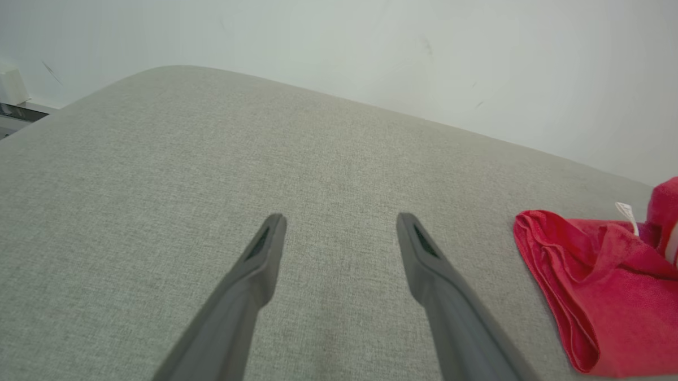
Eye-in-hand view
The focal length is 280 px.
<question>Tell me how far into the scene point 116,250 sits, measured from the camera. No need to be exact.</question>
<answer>16cm from the camera.</answer>
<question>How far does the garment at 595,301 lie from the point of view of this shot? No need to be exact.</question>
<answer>It's about 19cm away.</answer>
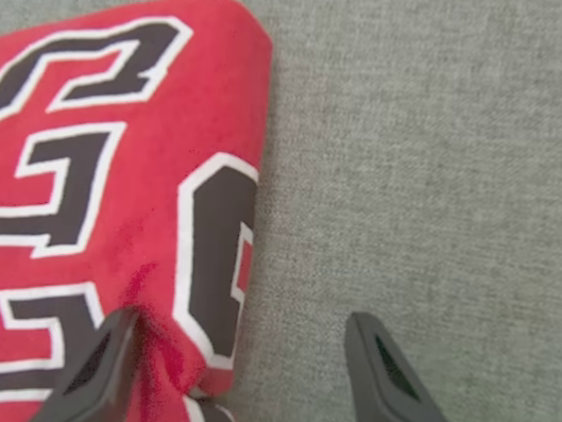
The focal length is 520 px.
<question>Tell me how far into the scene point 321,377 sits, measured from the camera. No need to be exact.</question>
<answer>12cm from the camera.</answer>
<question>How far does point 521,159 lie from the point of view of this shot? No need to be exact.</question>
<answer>It's about 12cm away.</answer>
